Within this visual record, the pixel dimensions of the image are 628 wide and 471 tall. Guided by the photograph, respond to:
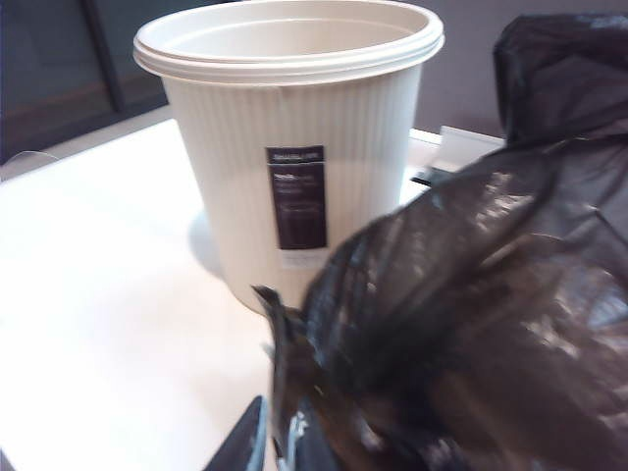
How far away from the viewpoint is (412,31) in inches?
15.81

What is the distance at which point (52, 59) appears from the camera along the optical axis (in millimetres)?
2558

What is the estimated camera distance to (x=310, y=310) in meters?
0.28

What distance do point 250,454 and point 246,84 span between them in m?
0.25

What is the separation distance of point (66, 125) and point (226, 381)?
2.87 m

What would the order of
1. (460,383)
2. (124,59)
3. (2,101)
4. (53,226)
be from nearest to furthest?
(460,383), (53,226), (2,101), (124,59)

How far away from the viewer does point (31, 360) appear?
420 mm

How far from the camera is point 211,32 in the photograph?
1.458 feet

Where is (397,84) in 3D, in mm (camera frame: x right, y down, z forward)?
(55, -106, 317)

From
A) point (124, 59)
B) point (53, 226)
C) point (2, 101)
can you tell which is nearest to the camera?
point (53, 226)

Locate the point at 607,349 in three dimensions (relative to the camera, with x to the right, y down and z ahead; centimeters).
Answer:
(12.8, 5.1, 19.9)

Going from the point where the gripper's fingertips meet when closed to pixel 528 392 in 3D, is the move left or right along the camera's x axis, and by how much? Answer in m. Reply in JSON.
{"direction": "right", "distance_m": 0.107}

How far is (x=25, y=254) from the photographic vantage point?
0.56m

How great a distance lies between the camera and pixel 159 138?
0.84m

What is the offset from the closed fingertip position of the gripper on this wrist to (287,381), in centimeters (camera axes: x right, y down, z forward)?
(-1.0, 4.9, 16.4)

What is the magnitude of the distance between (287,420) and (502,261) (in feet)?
0.49

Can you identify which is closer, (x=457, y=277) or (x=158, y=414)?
(x=457, y=277)

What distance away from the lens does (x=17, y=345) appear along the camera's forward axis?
17.14 inches

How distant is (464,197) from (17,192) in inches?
27.74

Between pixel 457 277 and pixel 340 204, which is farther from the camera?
pixel 340 204

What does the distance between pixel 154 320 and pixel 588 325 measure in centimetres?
39.0

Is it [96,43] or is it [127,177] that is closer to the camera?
[127,177]

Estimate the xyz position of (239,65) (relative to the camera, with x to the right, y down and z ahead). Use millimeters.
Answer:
(-50, -105, 279)

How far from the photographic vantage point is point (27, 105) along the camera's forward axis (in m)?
2.55

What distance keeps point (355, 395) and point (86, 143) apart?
115.91 inches

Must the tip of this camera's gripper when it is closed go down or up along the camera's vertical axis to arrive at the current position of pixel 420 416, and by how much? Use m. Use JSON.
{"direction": "down", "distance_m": 0.059}

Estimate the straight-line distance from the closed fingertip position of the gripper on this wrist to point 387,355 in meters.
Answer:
0.16
